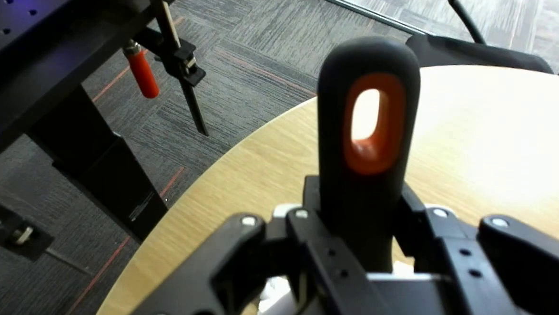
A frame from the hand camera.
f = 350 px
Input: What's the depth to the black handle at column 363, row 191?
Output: I'd say 12.6 centimetres.
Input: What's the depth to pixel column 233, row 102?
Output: I'd say 142.0 centimetres.
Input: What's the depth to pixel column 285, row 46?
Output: I'd say 157.5 centimetres.
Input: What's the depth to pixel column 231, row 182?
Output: I'd say 37.2 centimetres.
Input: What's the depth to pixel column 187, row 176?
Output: I'd say 124.4 centimetres.
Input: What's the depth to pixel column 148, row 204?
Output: I'd say 66.0 centimetres.
